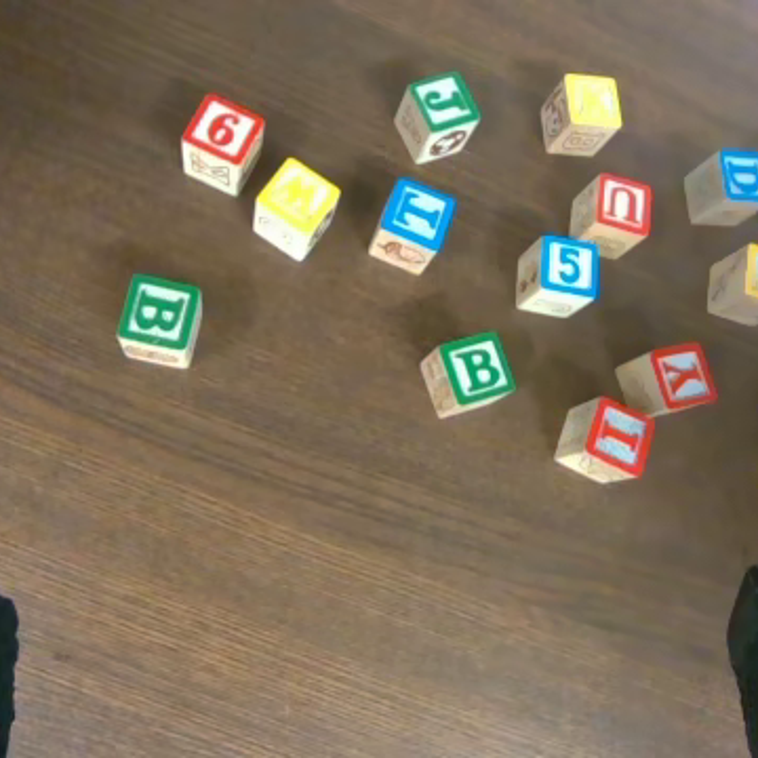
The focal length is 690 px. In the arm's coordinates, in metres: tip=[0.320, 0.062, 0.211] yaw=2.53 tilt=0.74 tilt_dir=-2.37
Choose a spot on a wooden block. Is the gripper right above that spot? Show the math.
Wooden block: at (756, 274)
Spot straight below the gripper: (264, 585)
Offset right in the picture ≈ 0.249 m
Offset up in the picture ≈ 0.160 m
Picture right, in the arm's axes = (cos(yaw), sin(yaw)) = (cos(2.53), sin(2.53)) = (-0.819, 0.574)
Picture up, in the arm's axes = (-sin(yaw), cos(yaw)) = (-0.574, -0.819)
Move = offset right × picture right + offset up × picture up = 0.249 × (-0.819, 0.574) + 0.160 × (-0.574, -0.819) = (-0.296, 0.012) m
Goal = tip + move = (0.320, 0.062) + (-0.296, 0.012) = (0.024, 0.074) m
Distance to move = √((-0.296)² + 0.012²) = 0.296 m
Lined up (within 0.02 m)? 0.296 ≥ 0.02, so no
